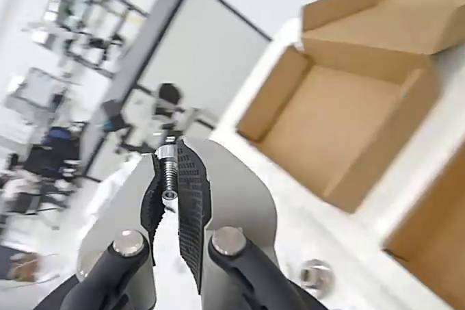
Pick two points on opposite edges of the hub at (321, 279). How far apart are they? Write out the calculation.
Real size: about 5.3 cm
Opposite edges: (301, 265), (332, 288)
Size in pixels = sqrt((332 - 301)^2 + (288 - 265)^2) = 39 px
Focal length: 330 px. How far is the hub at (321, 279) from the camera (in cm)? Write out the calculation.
Depth = focal length * real size / size in pixels = 330 * 5.3 / 39 = 44.8 cm
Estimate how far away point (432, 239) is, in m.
0.372
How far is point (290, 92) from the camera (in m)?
0.701
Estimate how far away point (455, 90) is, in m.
0.422
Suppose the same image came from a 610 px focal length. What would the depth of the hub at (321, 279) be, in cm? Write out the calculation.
Depth = focal length * real size / size in pixels = 610 * 5.3 / 39 = 82.9 cm
